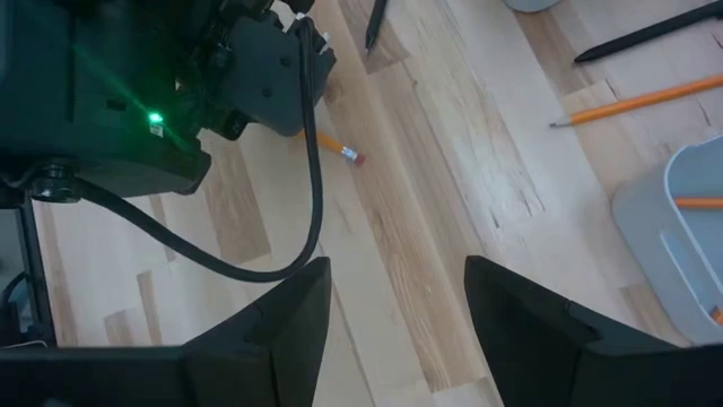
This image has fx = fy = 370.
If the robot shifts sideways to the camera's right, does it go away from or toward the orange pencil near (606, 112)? Toward
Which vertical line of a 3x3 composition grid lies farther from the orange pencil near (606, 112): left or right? Left
